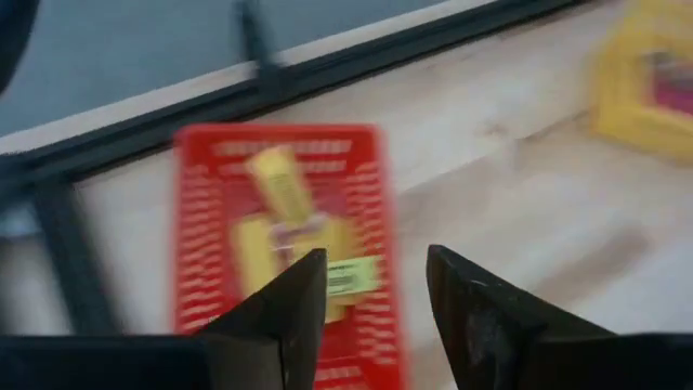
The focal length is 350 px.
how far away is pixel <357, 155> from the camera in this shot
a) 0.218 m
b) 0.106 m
a
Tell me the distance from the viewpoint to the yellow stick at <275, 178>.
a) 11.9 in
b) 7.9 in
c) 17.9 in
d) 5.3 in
b
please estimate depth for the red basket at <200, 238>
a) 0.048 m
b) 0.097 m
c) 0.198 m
c
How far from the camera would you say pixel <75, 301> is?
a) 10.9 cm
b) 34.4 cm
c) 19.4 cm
c
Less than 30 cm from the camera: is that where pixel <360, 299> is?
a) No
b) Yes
b
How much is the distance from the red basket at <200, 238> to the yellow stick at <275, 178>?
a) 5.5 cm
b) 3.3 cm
a
